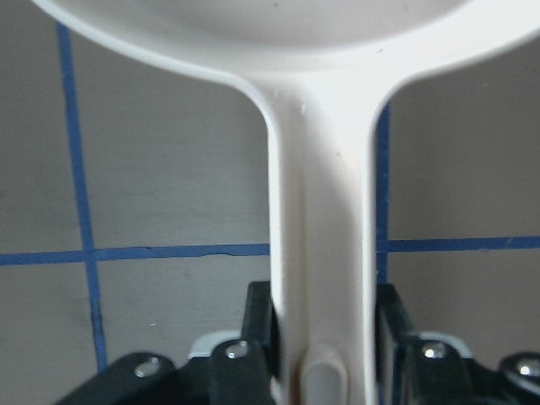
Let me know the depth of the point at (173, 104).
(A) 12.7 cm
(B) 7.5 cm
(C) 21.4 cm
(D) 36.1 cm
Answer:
(D)
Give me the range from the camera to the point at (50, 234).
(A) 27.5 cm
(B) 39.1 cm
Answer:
(B)
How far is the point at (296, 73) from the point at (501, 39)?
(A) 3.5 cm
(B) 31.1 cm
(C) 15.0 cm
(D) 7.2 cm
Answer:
(D)
